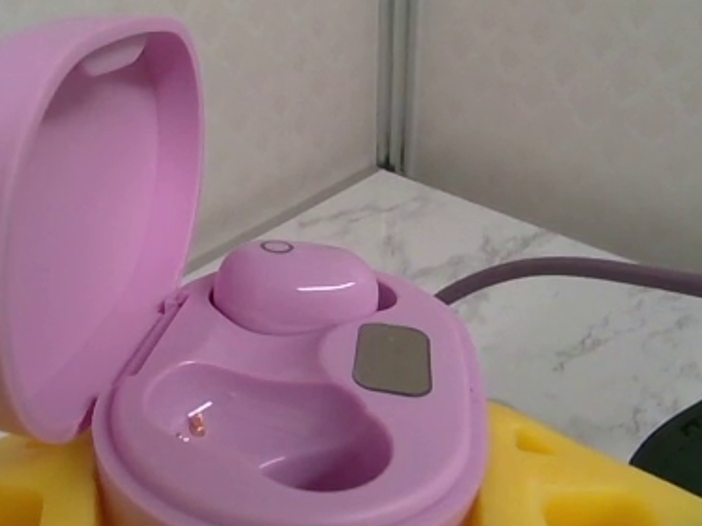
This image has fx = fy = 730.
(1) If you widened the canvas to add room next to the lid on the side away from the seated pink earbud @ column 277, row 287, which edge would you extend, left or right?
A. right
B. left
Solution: B
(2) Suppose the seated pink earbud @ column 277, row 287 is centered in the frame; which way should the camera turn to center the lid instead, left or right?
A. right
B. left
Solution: B
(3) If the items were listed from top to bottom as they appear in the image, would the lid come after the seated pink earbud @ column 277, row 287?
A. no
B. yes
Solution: A
